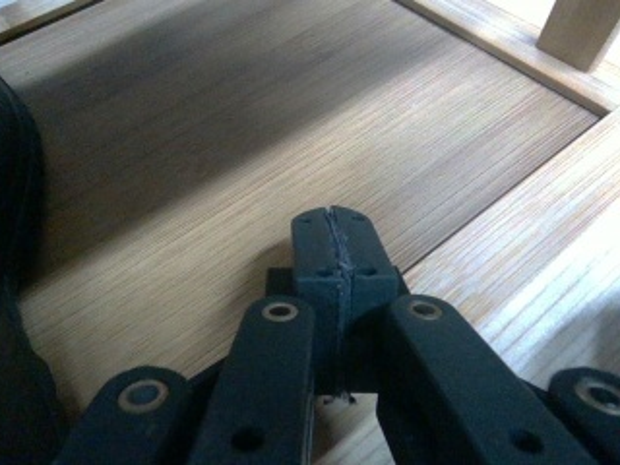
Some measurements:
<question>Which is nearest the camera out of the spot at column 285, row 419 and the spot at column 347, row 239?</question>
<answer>The spot at column 285, row 419</answer>
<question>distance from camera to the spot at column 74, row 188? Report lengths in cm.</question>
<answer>About 13.6 cm</answer>
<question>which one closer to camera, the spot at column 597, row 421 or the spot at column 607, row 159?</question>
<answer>The spot at column 597, row 421</answer>
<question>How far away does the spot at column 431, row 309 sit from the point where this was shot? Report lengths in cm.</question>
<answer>About 7.2 cm</answer>
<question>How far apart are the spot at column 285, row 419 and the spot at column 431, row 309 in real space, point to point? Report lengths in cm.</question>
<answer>About 3.3 cm</answer>
